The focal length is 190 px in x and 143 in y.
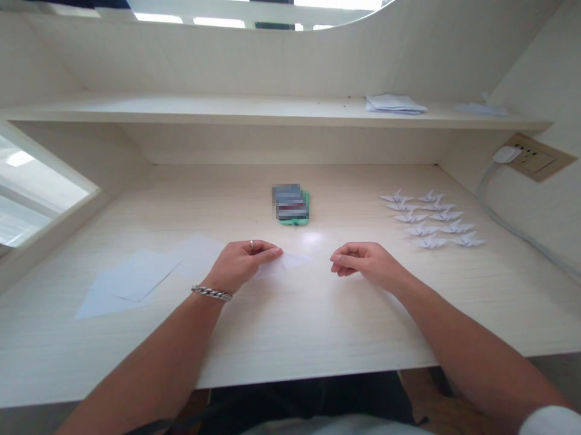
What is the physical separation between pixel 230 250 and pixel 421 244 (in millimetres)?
370

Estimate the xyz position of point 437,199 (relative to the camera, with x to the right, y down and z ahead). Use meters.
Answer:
(0.395, -0.065, 0.464)

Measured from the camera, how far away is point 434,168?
2.011 ft

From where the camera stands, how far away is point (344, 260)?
274mm

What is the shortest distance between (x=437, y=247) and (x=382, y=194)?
233 millimetres

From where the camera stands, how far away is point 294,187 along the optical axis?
1.674 feet

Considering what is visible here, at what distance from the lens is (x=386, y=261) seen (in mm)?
250

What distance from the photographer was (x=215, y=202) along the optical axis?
1.752 feet

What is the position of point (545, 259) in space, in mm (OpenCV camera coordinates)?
(524, 116, 323)

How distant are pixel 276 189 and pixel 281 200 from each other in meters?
0.07

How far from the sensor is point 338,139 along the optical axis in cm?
59.3

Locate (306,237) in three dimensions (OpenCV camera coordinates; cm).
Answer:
(3.5, 5.9, 40.9)

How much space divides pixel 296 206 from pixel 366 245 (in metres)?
0.21

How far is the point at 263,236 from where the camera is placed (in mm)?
424

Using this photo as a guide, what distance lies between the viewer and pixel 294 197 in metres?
0.47

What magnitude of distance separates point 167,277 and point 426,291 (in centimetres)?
41.0

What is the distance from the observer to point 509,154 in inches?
14.97
